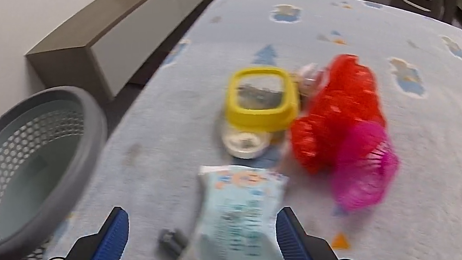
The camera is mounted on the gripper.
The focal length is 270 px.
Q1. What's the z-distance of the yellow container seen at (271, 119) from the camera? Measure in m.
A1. roughly 0.224 metres

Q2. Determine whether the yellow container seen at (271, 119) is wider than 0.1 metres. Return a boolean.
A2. false

